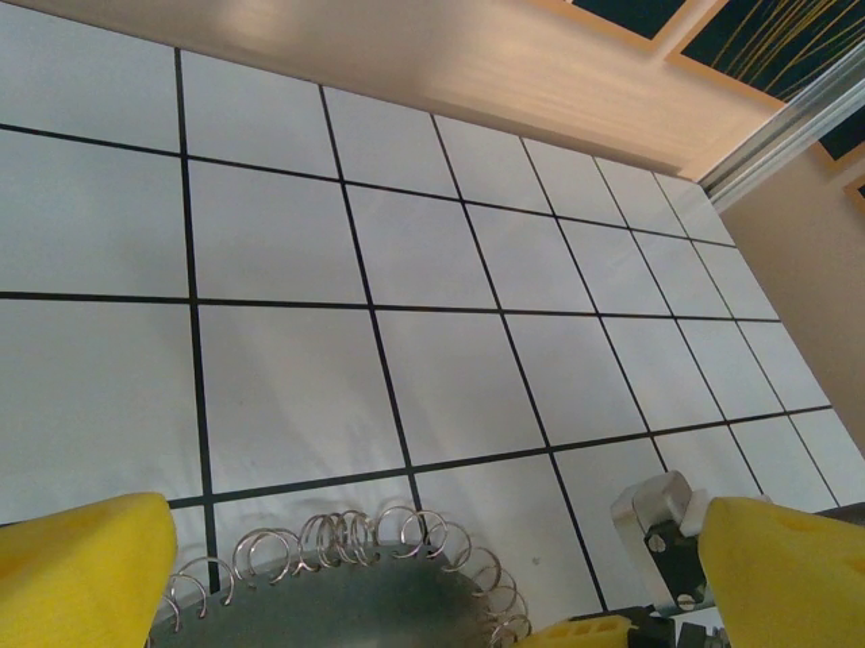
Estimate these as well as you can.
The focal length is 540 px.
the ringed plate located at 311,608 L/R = left
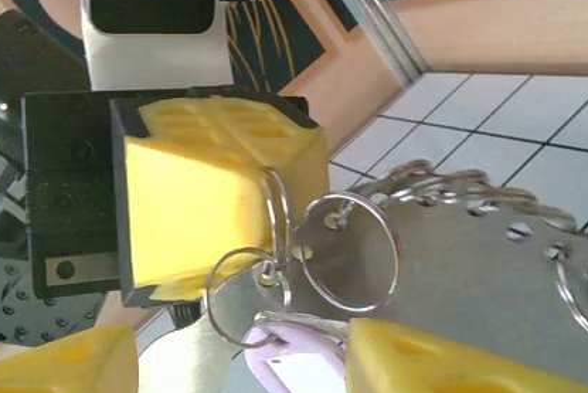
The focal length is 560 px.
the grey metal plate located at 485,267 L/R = right
